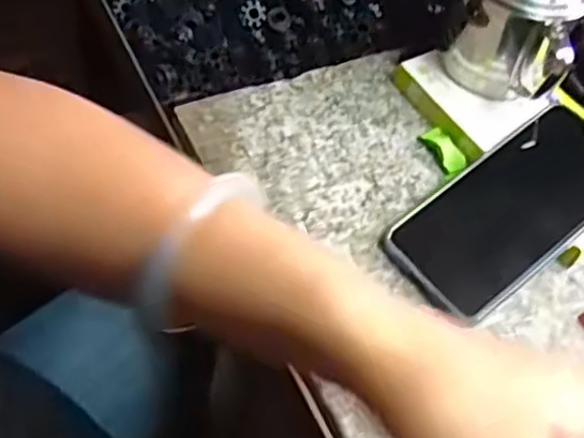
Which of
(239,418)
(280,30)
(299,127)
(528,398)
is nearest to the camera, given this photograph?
(528,398)

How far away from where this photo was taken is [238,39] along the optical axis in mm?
514

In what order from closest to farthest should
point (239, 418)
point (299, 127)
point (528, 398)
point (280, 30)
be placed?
point (528, 398) → point (299, 127) → point (280, 30) → point (239, 418)

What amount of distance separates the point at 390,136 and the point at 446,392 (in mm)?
291

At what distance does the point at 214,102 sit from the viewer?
47.5 centimetres

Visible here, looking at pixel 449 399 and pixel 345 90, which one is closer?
pixel 449 399

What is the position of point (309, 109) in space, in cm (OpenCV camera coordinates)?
(1.2, -7.6, 48.1)

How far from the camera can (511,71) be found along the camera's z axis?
18.41 inches

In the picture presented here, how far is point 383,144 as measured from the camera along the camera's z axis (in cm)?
47.3

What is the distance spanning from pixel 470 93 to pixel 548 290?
14.9 cm

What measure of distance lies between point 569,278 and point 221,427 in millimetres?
495

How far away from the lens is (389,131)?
48.1 centimetres

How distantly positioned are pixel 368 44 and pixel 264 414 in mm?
463

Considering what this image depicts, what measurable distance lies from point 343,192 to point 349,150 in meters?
0.036

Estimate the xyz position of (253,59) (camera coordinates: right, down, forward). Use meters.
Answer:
(-0.028, -0.117, 0.509)

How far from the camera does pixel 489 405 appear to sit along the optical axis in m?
0.208

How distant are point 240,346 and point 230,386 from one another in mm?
552

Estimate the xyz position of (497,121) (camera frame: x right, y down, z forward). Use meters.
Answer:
(0.140, -0.067, 0.475)

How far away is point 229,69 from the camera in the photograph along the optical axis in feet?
1.655

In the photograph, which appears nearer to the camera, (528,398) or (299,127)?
(528,398)

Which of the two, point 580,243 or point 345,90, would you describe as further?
point 345,90

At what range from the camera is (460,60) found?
483mm

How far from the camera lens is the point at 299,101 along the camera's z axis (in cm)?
48.4
